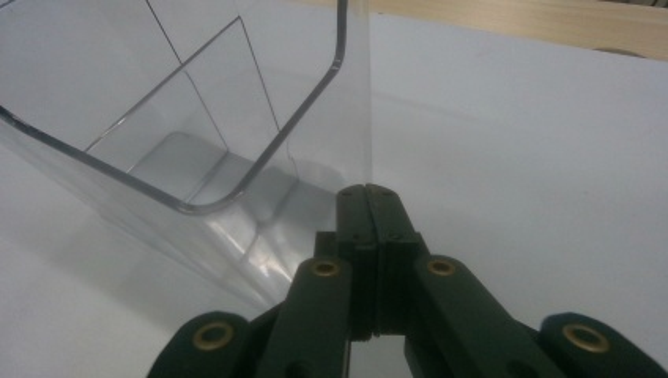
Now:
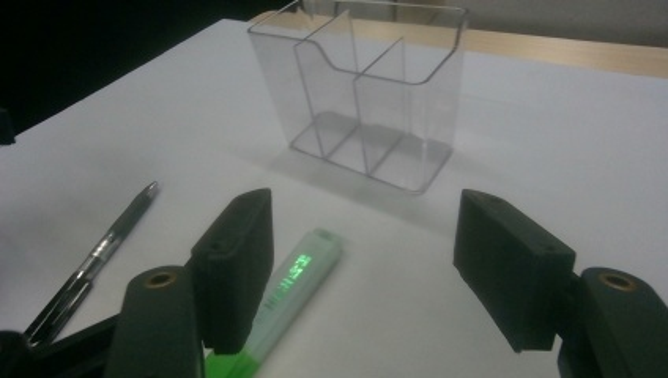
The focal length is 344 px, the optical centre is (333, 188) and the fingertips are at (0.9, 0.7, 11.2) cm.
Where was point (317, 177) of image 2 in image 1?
[135, 280]
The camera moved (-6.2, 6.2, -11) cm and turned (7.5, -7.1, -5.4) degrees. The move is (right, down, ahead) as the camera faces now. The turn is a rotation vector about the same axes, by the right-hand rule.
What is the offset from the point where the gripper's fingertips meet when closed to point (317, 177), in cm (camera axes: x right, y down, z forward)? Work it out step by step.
In image 1: (135, 280)
Lens distortion: small
With the camera's turn undone = (135, 280) rotated by (-7.5, 7.1, 5.4) degrees = (172, 306)
Disparity in x = 172 - 317 = -145 px
Pixels from centre = 172 - 333 = -161 px
Depth = (focal length · move right - pixels from centre · move ahead) / disparity = (344 · (-6.2) - (-161) · (-11)) / (-145) = (-2132.8 - 1771) / (-145) = -3903.8 / (-145) = 26.9 cm
Right of the camera = (x - centre x) · depth / focal length = (317 - 333) · 26.9 / 344 = -1.3 cm
Down from the camera = (y - centre y) · depth / focal length = (177 - 188) · 26.9 / 344 = -0.9 cm
From the fingertips = (right, down, depth) - fingertips = (-1.3, -0.9, 26.9) - (0.9, 0.7, 11.2) = (-2.2, -1.6, 15.7) cm
If I closed now, would that point be between the fingertips? no
